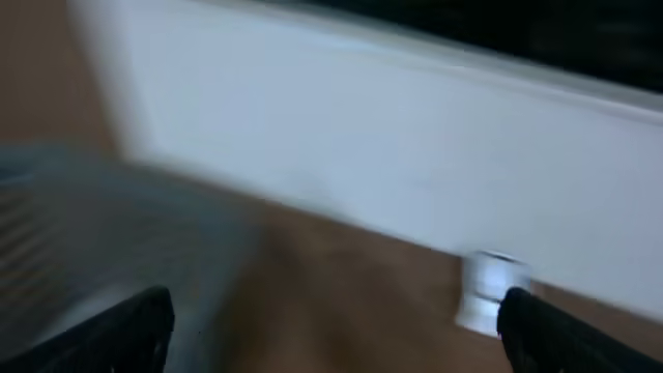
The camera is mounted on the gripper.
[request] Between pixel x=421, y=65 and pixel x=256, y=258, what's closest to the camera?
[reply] pixel x=421, y=65
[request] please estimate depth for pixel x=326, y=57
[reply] 0.521 m
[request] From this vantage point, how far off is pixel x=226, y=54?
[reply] 0.575 m
